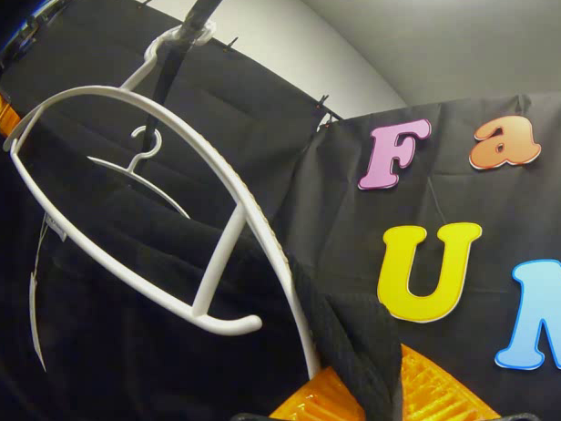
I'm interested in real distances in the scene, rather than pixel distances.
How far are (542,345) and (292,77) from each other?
2.326 meters

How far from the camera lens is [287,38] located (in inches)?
79.12

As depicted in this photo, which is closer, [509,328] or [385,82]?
[509,328]

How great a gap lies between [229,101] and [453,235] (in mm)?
1123

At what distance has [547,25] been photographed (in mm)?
900

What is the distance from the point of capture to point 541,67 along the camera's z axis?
1.209m

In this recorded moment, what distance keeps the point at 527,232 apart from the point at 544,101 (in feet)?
1.762

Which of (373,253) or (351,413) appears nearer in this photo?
(351,413)

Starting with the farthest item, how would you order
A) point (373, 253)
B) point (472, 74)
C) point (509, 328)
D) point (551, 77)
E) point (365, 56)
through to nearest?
1. point (365, 56)
2. point (472, 74)
3. point (551, 77)
4. point (373, 253)
5. point (509, 328)

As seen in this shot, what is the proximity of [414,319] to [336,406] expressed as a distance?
645 millimetres

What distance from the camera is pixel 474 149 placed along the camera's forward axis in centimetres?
70.9

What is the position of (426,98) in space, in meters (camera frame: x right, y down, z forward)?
(1.270, -1.217, 2.280)

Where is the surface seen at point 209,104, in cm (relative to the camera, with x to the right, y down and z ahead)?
(-36.2, -53.2, 123.8)

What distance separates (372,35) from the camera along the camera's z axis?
78.03 inches

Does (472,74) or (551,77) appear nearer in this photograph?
(551,77)

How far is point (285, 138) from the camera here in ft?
4.273

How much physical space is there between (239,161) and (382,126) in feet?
2.065

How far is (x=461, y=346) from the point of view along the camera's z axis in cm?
48.2

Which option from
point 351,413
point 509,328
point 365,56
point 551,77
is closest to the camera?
point 351,413

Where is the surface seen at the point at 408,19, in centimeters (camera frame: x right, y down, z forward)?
(79.4, -169.3, 163.5)

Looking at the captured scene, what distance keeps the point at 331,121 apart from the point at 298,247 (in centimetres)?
70.8

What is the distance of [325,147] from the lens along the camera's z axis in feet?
3.959

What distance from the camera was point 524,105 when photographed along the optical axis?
0.630 metres
